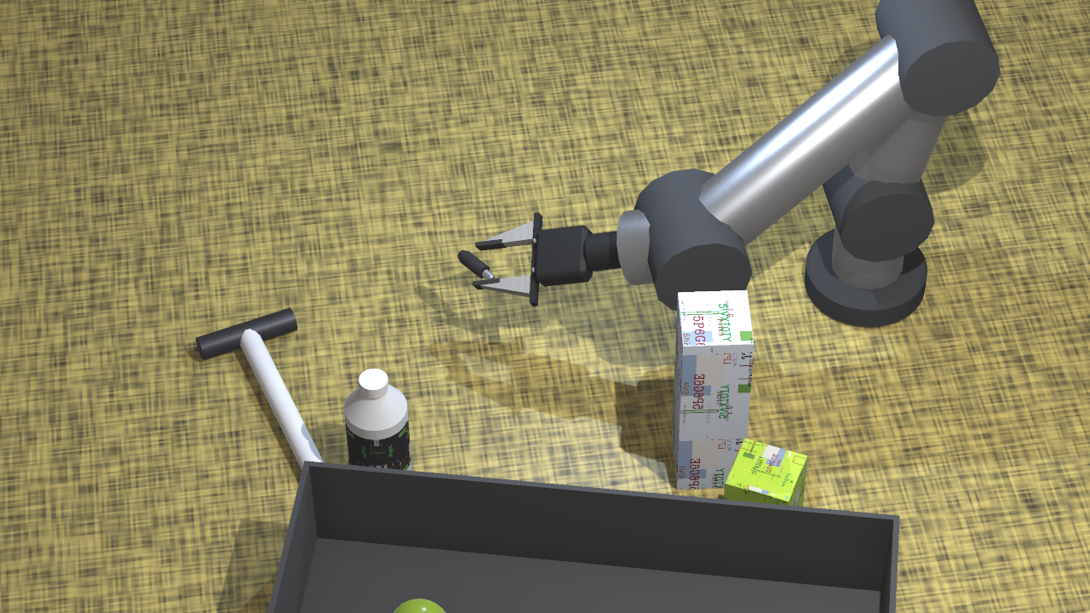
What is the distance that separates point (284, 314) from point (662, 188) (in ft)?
1.526

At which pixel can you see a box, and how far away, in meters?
(710, 386), 2.709 meters

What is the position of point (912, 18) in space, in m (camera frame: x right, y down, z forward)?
(0.377, -0.296, 2.742)

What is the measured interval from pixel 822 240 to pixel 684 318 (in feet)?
1.293

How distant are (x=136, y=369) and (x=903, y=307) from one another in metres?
0.853

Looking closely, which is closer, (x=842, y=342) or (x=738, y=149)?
(x=842, y=342)

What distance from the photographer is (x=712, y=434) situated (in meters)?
2.765

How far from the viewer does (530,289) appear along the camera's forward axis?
2.860 m

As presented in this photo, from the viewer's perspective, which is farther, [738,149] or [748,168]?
[738,149]

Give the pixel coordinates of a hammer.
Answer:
(266, 372)

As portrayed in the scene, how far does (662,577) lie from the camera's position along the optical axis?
9.008 ft

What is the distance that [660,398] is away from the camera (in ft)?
9.570

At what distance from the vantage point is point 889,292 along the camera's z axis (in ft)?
9.762

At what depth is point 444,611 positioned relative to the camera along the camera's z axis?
2667mm

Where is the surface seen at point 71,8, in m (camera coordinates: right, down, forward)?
(-0.597, -0.377, 3.375)

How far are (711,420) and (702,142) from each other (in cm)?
54.6

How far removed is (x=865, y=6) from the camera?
132.44 inches

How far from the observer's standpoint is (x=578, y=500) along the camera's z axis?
105.73 inches

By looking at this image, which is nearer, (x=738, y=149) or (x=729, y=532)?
(x=729, y=532)
